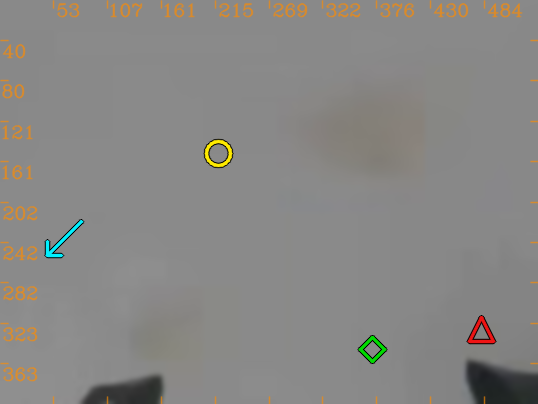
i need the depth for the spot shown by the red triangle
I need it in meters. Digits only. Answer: 0.650
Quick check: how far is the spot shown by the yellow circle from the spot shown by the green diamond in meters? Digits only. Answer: 0.212
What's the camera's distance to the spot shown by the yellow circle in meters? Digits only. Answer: 0.634
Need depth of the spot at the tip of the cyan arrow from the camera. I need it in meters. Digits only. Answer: 0.634
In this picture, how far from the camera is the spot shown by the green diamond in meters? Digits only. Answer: 0.647
